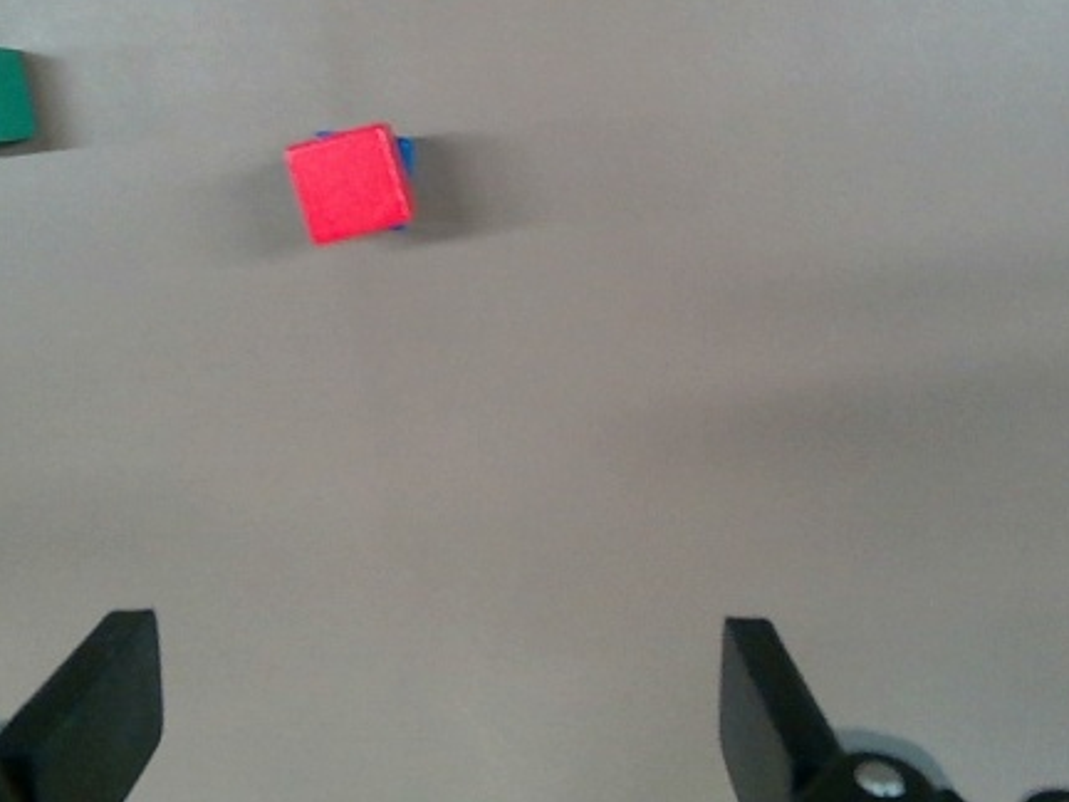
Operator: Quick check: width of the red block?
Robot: 2.0 in
